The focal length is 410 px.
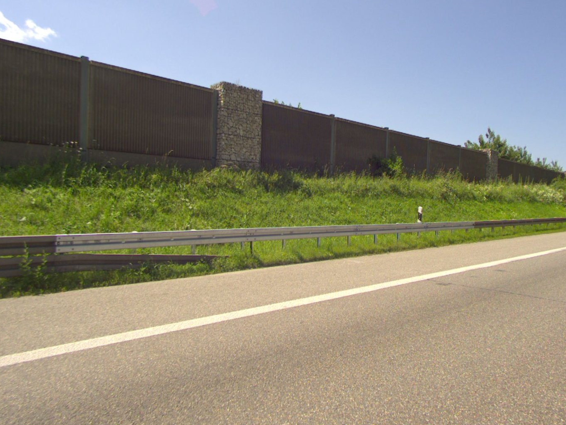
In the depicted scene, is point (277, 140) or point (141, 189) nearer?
point (141, 189)

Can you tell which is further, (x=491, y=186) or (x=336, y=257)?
(x=491, y=186)

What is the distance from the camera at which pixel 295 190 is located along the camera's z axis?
17231 mm

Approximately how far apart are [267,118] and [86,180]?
877 centimetres

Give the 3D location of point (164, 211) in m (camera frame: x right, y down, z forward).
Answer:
(-3.64, -0.03, 12.78)

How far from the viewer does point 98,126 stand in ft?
44.7

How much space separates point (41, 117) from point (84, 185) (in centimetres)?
259

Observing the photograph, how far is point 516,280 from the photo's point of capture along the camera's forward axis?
8.09 meters

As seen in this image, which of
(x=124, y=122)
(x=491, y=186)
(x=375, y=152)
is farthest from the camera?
(x=491, y=186)

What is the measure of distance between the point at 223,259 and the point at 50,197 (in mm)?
5179

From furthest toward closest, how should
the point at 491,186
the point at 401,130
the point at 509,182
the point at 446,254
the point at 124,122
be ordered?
1. the point at 509,182
2. the point at 491,186
3. the point at 401,130
4. the point at 124,122
5. the point at 446,254

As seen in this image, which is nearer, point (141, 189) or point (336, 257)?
point (336, 257)

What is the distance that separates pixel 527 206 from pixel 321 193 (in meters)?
21.9

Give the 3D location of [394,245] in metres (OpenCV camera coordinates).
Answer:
(3.64, 1.03, 13.47)

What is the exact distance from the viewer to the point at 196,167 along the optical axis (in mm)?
16110

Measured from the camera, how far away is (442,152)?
29386 mm

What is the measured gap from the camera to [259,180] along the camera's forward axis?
54.0 feet

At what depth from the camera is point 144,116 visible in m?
14.7

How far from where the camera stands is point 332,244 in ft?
40.3

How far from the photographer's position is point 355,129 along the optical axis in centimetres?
2270

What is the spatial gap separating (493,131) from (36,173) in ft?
140

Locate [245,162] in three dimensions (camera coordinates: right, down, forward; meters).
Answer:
(-1.55, -2.03, 17.38)

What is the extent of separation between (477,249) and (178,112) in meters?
11.5
